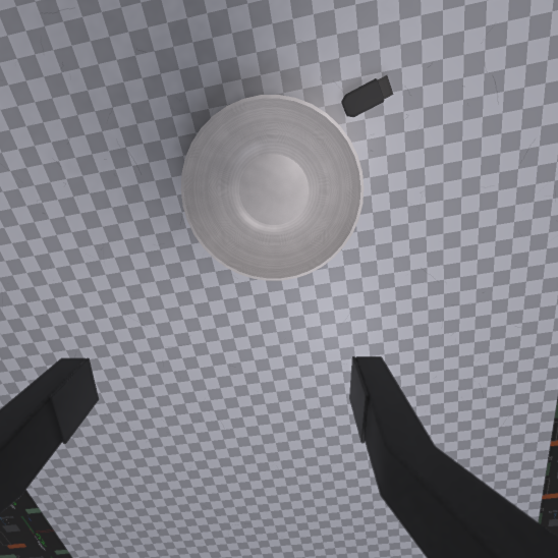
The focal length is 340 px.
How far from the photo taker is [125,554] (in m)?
0.684

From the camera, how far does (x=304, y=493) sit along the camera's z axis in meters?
0.600

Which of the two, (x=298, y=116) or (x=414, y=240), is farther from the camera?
(x=414, y=240)

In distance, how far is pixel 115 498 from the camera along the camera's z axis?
620mm

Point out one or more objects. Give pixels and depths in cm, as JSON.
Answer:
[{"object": "bowl", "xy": [272, 187], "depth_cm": 39.6}, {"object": "plug", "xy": [367, 97], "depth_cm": 34.8}]

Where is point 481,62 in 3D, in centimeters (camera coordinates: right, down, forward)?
(20.3, -21.7, 34.5)

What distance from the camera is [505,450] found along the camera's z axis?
547mm

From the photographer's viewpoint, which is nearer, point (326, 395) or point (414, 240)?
point (414, 240)

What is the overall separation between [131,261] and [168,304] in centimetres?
7.3

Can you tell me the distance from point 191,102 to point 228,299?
0.235 meters

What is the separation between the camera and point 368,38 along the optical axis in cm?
34.0

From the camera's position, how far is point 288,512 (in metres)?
0.621

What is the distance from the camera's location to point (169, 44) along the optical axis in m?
0.348

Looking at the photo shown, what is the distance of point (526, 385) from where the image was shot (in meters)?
0.497

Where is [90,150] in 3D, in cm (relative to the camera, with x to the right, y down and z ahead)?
(-21.3, -14.5, 39.0)

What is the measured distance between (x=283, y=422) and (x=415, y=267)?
0.308 metres

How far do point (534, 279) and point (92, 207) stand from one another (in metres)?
0.553

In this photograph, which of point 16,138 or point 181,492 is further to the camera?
point 181,492
